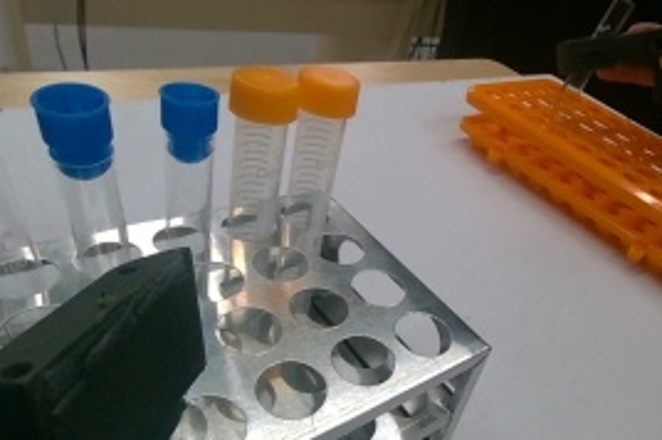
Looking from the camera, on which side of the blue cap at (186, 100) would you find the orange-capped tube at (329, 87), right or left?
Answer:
Right.
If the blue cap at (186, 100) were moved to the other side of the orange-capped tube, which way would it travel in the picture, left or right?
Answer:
Right.
